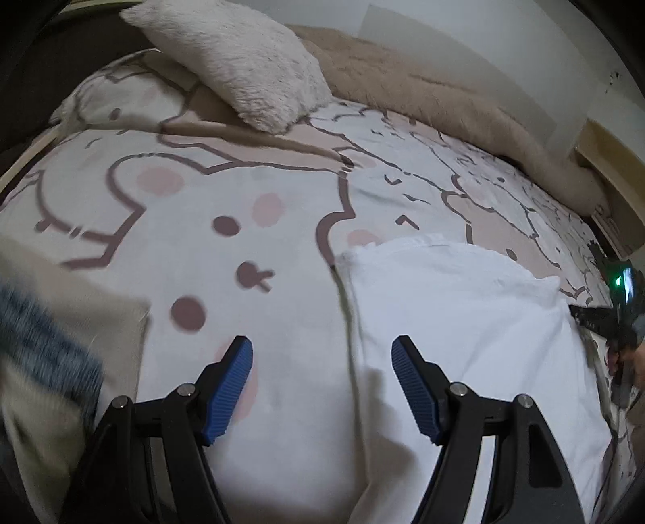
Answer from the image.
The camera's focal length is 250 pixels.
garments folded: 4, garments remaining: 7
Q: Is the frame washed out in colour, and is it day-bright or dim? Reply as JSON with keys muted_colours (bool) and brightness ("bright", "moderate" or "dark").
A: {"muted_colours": true, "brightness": "moderate"}
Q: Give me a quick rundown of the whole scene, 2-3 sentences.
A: The view looks across a bed covered with a cartoon-print sheet, with a fluffy pale pillow and a tan blanket towards the far side. A white cloth lies on the right part of the bed and other fabric is at the left edge. At the right edge a hand holds a black device with a small green light.
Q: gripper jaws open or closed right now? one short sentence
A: The gripper is open, with a wide gap between its jaws.
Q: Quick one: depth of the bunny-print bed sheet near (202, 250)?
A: 17.0 centimeters.
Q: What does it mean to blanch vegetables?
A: Boil briefly, then chill in ice water
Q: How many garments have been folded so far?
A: 4 garments
